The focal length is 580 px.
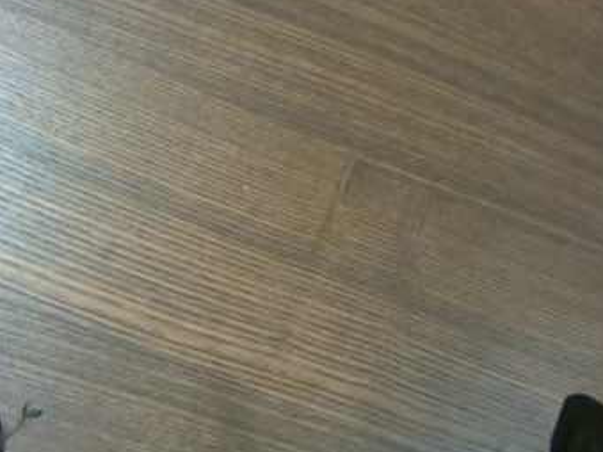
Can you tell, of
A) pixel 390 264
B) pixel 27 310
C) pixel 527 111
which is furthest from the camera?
pixel 527 111

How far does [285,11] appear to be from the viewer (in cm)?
24.4

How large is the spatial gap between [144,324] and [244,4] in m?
0.137

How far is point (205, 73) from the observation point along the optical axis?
0.234 meters

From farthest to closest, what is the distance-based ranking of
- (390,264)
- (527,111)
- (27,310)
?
(527,111)
(390,264)
(27,310)

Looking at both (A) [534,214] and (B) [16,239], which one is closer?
(B) [16,239]

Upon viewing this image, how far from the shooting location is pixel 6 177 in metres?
0.213

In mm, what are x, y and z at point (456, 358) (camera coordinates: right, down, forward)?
(65, 56, 245)

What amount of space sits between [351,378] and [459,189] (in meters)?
0.093

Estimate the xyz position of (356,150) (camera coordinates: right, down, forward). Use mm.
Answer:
(23, -32, 245)

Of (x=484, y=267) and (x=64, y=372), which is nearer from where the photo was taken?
(x=64, y=372)

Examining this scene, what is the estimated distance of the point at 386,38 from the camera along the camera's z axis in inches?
9.96

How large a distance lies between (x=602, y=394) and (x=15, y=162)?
26.4 centimetres

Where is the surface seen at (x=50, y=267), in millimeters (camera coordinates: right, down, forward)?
(-94, 16, 213)

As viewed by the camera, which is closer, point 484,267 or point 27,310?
point 27,310

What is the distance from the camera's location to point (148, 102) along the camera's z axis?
0.227 metres

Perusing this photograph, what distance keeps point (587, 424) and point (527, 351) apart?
0.174 metres

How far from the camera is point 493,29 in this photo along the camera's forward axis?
0.870ft

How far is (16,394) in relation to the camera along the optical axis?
0.206 meters

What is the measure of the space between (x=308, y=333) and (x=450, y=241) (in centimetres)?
7.3

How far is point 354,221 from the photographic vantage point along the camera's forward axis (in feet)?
0.791

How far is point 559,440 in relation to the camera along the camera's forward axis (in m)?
0.097

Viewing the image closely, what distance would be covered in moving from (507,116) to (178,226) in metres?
0.154
